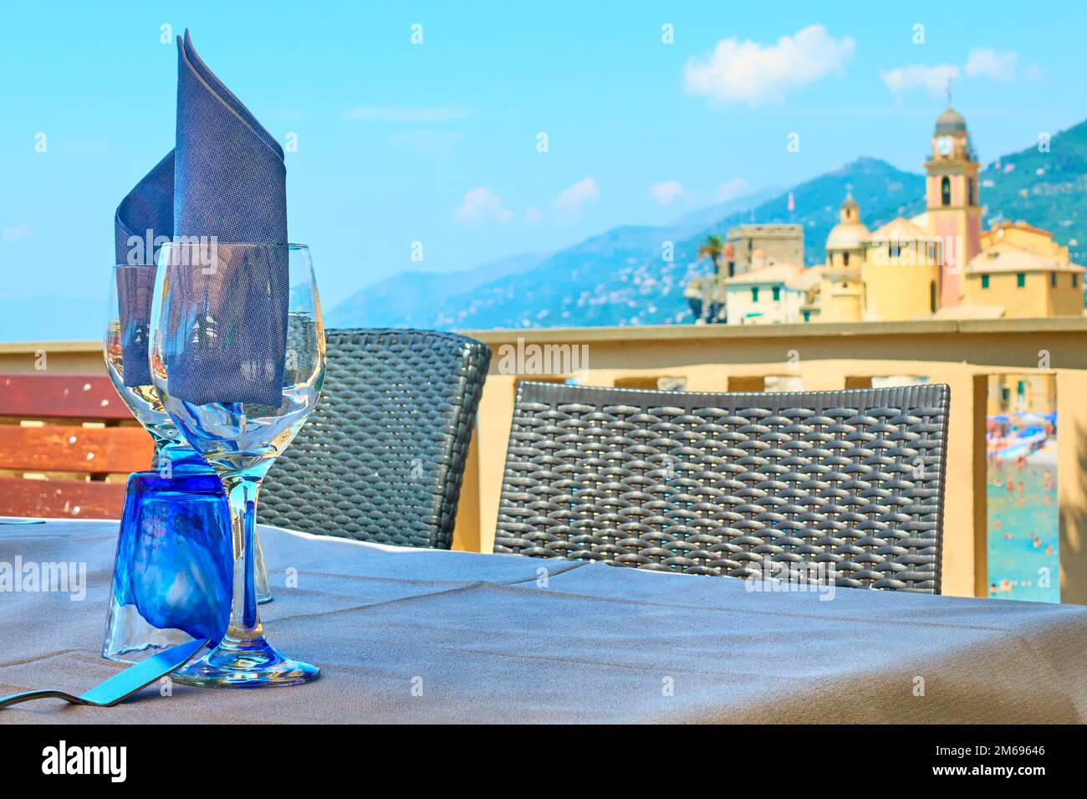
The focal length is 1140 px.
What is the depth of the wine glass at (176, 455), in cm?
69.1
